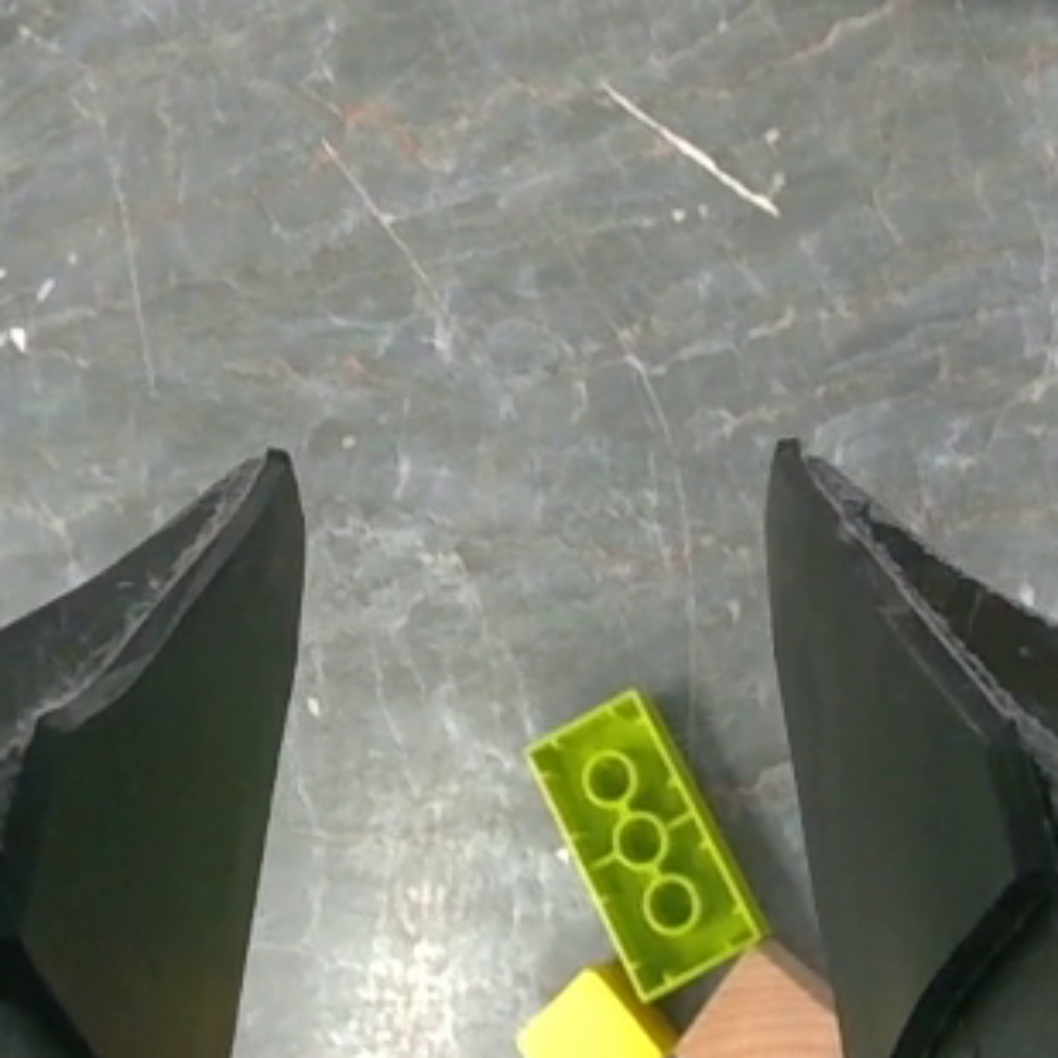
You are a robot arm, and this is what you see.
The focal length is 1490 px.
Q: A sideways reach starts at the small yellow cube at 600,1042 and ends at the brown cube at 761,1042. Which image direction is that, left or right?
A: right
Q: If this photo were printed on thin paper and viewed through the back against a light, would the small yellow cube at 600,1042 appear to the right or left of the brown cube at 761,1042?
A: right
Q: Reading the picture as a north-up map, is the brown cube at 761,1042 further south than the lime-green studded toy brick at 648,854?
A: yes
